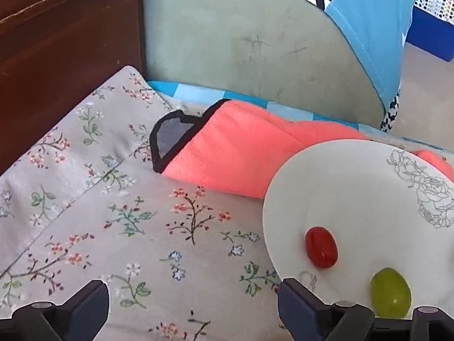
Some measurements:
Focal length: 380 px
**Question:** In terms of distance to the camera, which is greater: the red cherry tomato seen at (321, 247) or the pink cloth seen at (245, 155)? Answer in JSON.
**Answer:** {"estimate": "pink cloth"}

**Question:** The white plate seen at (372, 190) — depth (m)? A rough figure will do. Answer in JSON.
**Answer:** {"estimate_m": 0.30}

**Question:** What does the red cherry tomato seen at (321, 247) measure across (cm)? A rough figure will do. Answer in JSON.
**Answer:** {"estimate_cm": 2}

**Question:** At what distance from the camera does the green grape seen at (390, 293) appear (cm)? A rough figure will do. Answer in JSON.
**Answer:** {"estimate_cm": 22}

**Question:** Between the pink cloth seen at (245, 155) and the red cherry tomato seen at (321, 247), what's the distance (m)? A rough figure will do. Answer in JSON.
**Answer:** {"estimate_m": 0.11}

